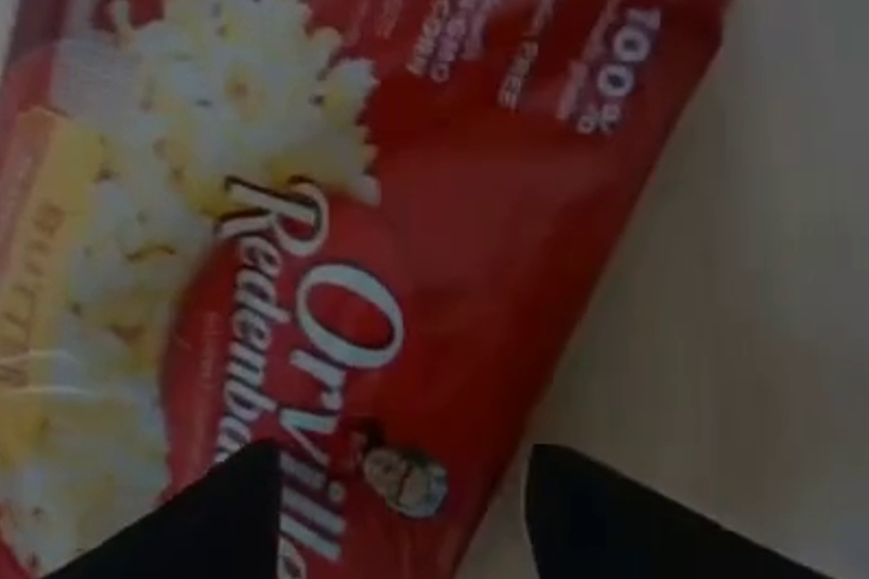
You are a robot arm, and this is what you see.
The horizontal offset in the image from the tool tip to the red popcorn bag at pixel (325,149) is 1.4 cm left.
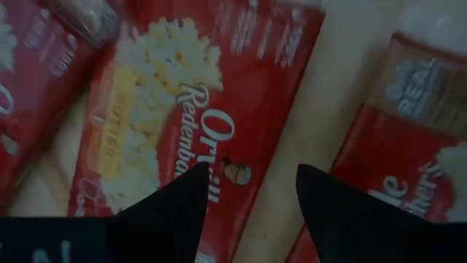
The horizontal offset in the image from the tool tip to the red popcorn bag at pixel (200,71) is 2.6 cm left.
